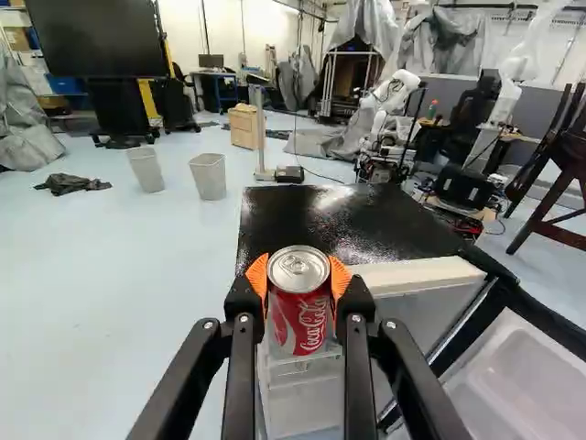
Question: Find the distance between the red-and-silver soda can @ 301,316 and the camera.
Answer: 0.20 meters

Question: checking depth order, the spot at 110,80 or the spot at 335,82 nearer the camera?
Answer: the spot at 110,80

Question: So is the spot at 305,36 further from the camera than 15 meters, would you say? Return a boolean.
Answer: false

